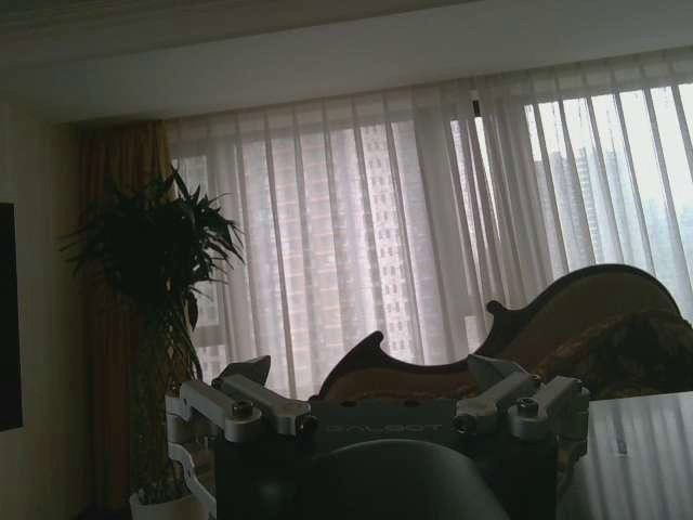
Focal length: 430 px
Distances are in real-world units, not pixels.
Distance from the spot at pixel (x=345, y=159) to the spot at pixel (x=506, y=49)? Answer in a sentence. Measured in 3D, the distance from the spot at pixel (x=506, y=49) to the spot at pixel (x=345, y=159) is 1.07m.
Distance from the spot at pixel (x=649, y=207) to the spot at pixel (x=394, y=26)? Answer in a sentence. Measured in 3D, the distance from the spot at pixel (x=394, y=26) to the spot at pixel (x=649, y=207) is 1.87m.
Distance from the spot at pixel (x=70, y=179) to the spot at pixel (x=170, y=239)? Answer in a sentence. Measured in 3D, the distance from the spot at pixel (x=170, y=239) to the spot at pixel (x=70, y=179) is 1.12m.
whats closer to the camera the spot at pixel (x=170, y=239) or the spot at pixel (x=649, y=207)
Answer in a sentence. When the spot at pixel (x=170, y=239) and the spot at pixel (x=649, y=207) are compared by distance to the camera, the closer is the spot at pixel (x=170, y=239).
